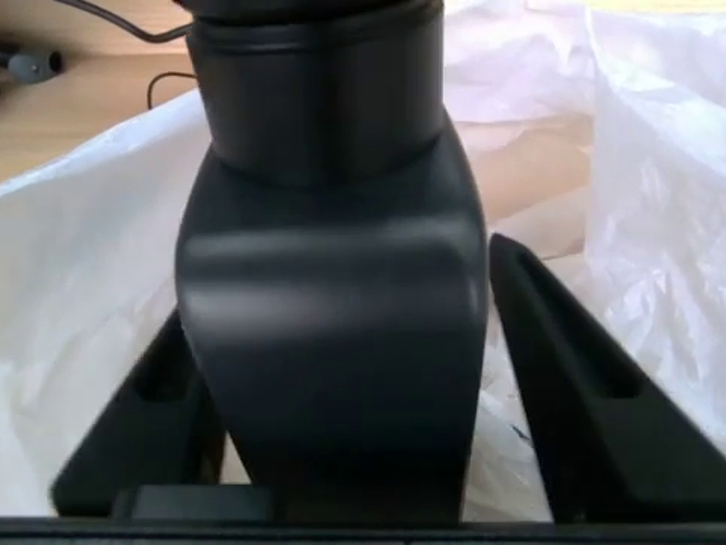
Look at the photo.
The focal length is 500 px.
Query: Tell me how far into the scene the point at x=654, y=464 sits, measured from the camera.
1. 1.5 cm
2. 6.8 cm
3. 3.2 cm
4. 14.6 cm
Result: 2
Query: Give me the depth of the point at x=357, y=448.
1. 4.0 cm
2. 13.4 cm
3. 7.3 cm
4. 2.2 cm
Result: 3
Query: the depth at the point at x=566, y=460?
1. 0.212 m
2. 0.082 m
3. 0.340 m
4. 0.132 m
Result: 2
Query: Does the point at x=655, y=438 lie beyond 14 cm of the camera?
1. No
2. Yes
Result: 1
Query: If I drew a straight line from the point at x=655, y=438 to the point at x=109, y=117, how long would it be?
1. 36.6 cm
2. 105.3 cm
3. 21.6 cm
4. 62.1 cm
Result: 1
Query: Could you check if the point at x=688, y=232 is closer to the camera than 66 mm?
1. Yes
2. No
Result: 2
